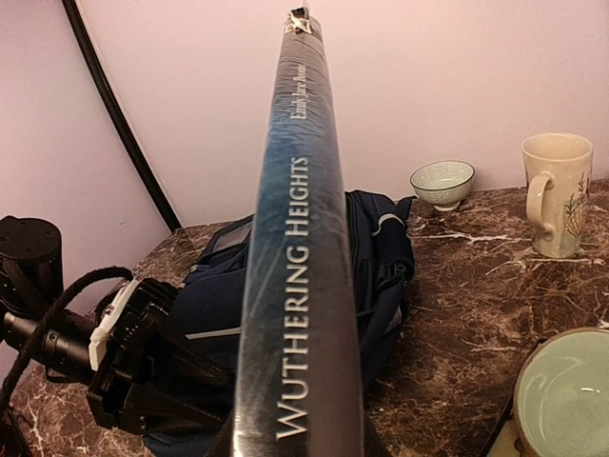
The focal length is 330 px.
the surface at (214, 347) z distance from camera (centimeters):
32.1
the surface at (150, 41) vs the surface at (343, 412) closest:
surface at (343, 412)
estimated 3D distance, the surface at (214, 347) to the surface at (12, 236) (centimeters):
22.3
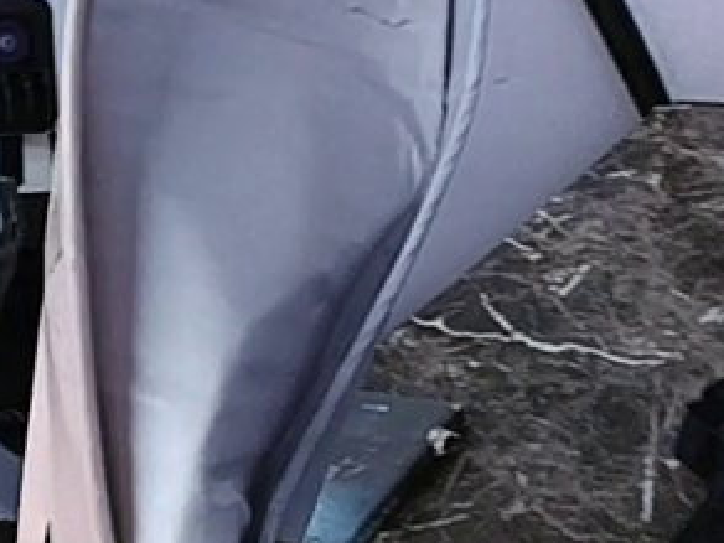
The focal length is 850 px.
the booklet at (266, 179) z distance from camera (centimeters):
7.6
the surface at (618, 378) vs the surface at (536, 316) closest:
surface at (618, 378)
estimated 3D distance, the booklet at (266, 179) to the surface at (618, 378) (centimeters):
52.1
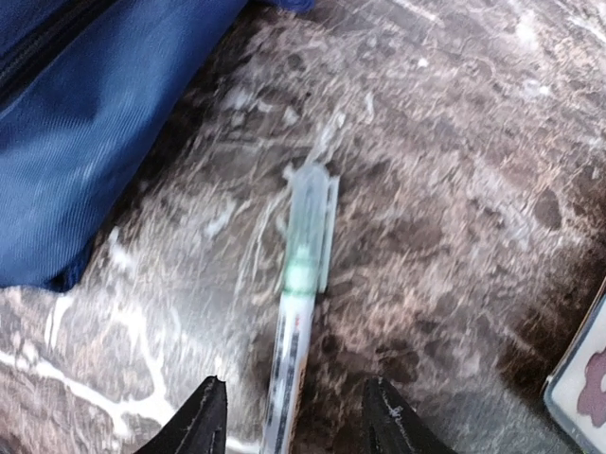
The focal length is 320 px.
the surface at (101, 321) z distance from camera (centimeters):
11.8
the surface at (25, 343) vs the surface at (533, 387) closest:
surface at (533, 387)
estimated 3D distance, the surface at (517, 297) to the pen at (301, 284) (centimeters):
8.2
